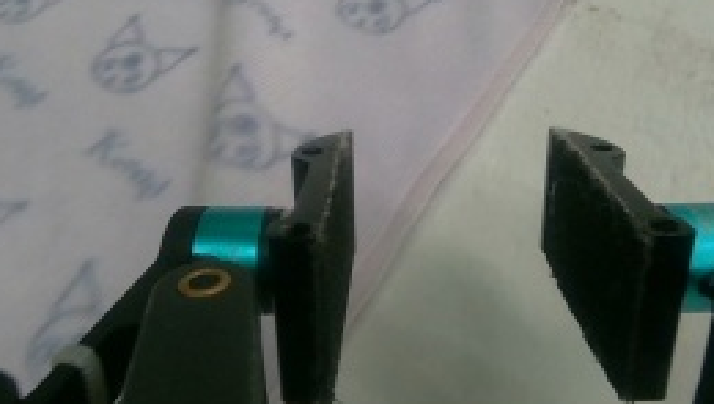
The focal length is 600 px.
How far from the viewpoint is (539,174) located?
141 millimetres

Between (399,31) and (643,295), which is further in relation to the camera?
(399,31)

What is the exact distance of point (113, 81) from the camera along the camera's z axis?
6.82 inches

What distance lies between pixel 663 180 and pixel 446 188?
5.1cm

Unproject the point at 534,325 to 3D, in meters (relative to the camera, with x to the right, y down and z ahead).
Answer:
(0.037, 0.025, 0.123)

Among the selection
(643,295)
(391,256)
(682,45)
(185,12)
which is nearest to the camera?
(643,295)

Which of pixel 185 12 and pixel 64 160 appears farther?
pixel 185 12

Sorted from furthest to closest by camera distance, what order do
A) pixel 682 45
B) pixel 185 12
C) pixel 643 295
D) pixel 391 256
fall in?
pixel 185 12
pixel 682 45
pixel 391 256
pixel 643 295

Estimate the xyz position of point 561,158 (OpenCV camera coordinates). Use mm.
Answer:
(32, -7, 92)

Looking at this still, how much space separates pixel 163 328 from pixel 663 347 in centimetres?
5.7

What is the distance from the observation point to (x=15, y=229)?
0.151 m

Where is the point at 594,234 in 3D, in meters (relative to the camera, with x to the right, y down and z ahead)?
(0.033, 0.004, 0.080)

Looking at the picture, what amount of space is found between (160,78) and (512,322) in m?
0.117

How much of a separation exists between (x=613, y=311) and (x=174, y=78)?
13.7cm

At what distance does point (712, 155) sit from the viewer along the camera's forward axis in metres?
0.137

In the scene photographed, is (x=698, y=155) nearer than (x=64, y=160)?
Yes

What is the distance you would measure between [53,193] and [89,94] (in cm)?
3.3

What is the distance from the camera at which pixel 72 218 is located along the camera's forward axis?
15.1cm

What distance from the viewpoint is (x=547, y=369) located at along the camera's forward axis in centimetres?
11.8

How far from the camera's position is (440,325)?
0.412 feet

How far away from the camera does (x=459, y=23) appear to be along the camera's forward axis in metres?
0.169

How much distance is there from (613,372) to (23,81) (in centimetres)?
17.5

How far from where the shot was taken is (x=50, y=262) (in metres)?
0.145
